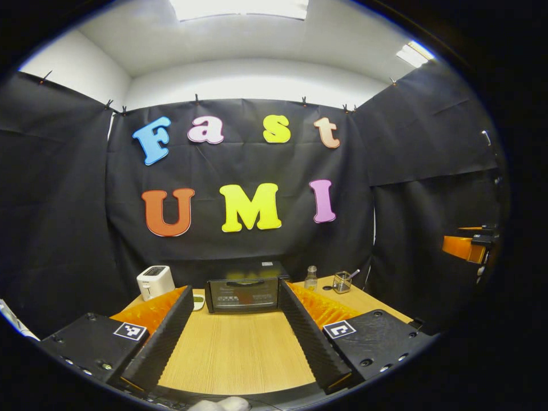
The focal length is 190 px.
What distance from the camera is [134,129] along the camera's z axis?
0.827m

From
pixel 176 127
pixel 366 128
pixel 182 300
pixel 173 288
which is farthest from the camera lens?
pixel 366 128

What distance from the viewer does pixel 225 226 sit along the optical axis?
938 mm

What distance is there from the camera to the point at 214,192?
37.87 inches

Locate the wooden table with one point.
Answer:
(234,354)

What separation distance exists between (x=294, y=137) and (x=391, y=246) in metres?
0.983

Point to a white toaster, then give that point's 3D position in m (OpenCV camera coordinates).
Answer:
[154, 281], at (-0.476, 0.364, 0.573)

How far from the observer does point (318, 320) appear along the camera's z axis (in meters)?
0.087

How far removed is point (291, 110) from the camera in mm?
1142

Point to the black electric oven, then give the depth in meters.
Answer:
(244,294), 0.607 meters

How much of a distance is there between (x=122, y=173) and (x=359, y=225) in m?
1.513

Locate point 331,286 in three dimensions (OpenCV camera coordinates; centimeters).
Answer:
(31.5, 45.8, 81.5)

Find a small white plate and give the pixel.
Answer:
(198,301)

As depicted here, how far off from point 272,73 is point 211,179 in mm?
1207

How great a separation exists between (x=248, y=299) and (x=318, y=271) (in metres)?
0.561

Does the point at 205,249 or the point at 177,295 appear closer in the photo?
the point at 177,295

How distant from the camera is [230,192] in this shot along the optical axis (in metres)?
0.985

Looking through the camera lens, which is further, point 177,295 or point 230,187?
point 230,187

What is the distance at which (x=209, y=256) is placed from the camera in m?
0.874

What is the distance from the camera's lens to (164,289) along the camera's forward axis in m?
0.627

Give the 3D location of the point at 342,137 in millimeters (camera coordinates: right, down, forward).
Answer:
(528, -554, 1196)
